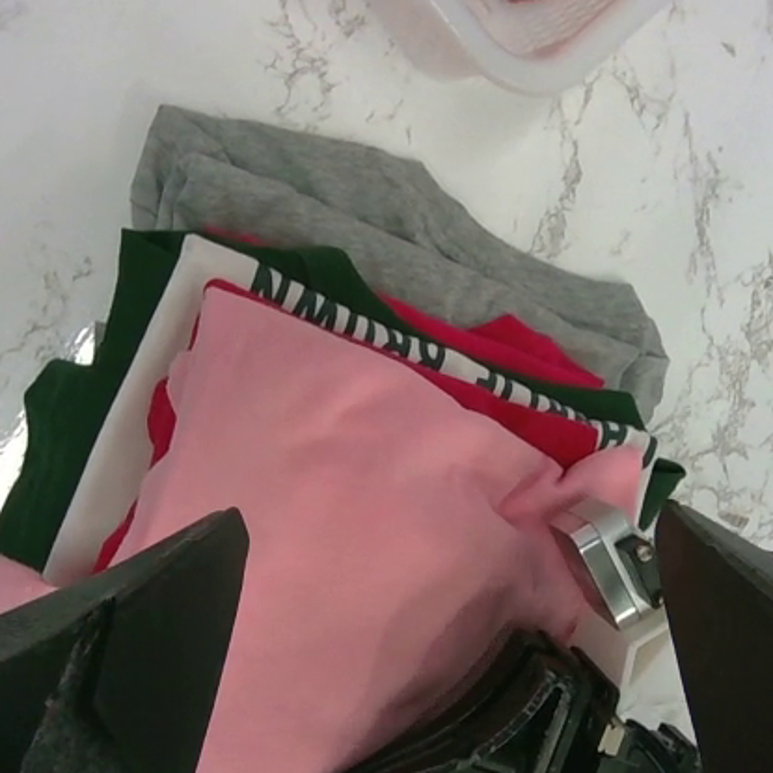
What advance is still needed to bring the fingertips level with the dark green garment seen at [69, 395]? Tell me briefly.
Estimated 4.8 in.

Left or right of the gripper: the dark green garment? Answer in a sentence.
I'm going with left.

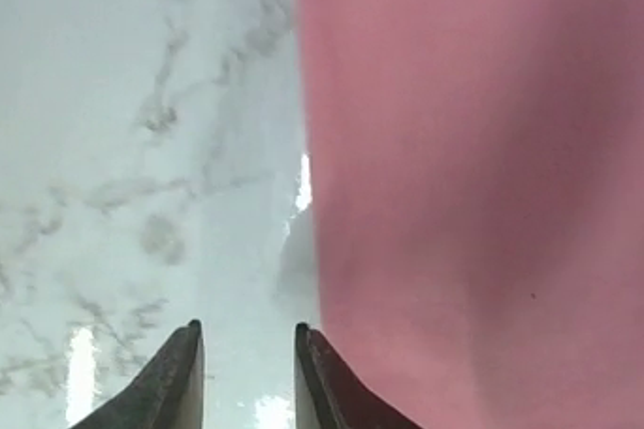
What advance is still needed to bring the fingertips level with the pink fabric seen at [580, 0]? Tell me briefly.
Estimated 1.2 in.

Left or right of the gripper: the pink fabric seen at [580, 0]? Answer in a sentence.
I'm going with right.

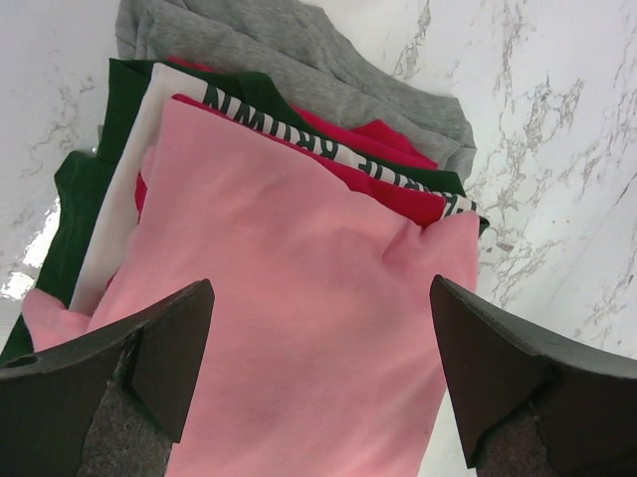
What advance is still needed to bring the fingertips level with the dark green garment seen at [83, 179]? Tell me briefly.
Estimated 3.8 in.

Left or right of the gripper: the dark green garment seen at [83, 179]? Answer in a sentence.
I'm going with left.

